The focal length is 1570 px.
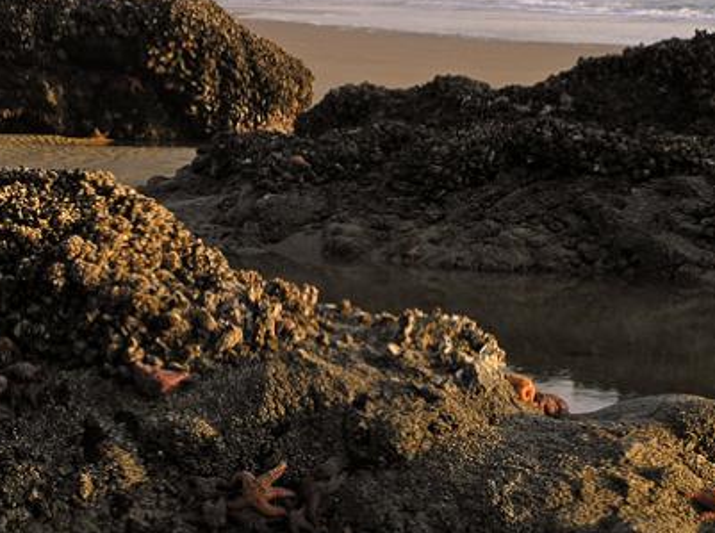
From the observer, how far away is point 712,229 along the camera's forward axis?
10.1 meters

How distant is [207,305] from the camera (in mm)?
5524

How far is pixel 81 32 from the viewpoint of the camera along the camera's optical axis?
16.2 metres

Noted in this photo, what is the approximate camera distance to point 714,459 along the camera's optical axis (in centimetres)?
545

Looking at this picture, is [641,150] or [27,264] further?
[641,150]

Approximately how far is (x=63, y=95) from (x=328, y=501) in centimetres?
1175

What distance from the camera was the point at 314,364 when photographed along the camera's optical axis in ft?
17.6

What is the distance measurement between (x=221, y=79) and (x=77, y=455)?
11551mm

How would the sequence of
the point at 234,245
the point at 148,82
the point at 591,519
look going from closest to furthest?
1. the point at 591,519
2. the point at 234,245
3. the point at 148,82

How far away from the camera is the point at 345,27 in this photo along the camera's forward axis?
3952 cm

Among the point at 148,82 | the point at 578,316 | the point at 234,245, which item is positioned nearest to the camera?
the point at 578,316

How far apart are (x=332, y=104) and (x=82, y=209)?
7.86m

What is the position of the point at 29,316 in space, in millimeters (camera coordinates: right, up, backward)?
(-1144, -175, -5443)

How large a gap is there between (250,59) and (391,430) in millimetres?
11742

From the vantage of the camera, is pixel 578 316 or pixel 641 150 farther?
pixel 641 150

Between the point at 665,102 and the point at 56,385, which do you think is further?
the point at 665,102

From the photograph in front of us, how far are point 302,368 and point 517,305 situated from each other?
12.4 feet

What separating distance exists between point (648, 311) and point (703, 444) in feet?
11.7

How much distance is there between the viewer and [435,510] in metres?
5.01

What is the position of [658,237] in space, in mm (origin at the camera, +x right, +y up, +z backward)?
(1891, 183, -10042)

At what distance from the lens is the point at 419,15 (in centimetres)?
5021

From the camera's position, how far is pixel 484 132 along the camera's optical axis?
36.9 feet

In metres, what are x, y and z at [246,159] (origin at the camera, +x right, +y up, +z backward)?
(-0.81, 0.79, -11.54)
